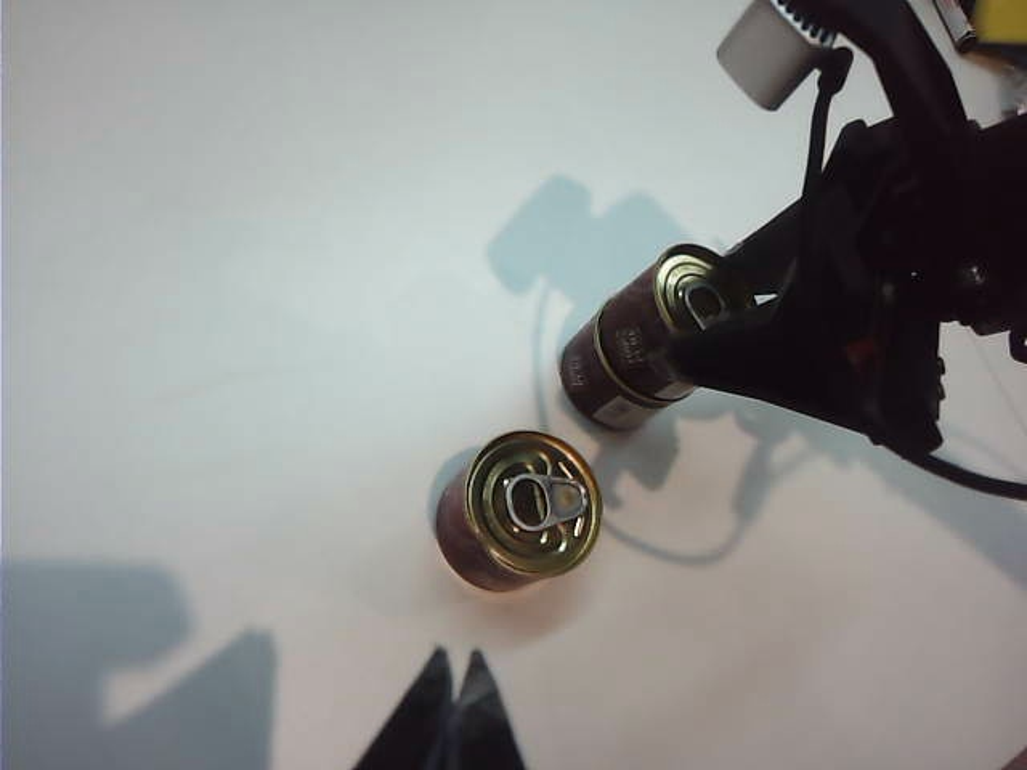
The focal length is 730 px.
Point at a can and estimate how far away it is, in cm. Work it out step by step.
Position in the image: (519, 514)
Edges: (460, 576), (580, 457)
Size in the image = √((580 − 460)² + (576 − 457)²) = 169 px
Physical size ≈ 6.2 cm
Distance = focal length × physical size ÷ size in the image = 730 × 6.2 ÷ 169 = 26.8 cm
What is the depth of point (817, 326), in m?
0.216
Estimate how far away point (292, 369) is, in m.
0.282
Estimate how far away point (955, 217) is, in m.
0.203
